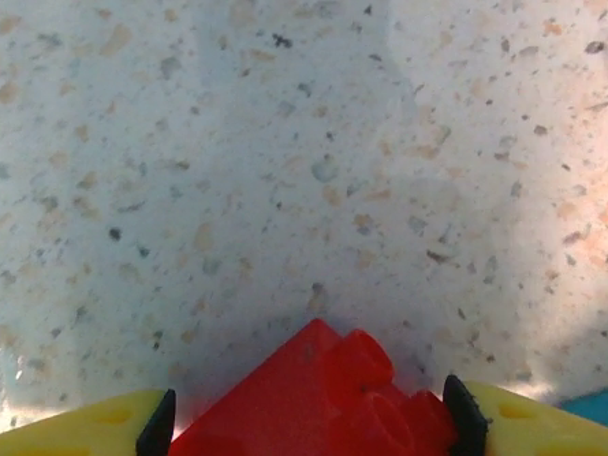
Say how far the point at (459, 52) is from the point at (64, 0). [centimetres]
5.9 centimetres
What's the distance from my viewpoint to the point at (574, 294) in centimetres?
9.3 centimetres
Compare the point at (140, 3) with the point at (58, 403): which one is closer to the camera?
the point at (140, 3)
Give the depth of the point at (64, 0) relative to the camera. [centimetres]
7.6 centimetres
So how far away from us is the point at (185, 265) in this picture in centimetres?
8.9 centimetres
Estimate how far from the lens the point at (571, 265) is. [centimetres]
9.1 centimetres
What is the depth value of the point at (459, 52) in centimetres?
8.0 centimetres
